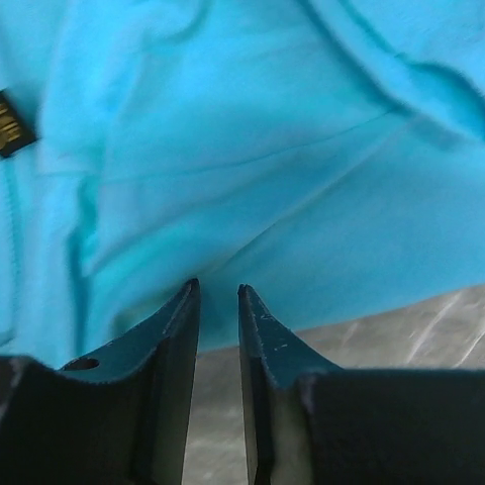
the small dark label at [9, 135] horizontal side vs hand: left
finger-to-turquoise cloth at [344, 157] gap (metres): 0.067
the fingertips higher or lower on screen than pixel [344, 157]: lower
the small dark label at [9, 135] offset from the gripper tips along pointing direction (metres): 0.018
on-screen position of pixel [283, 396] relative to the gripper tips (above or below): below
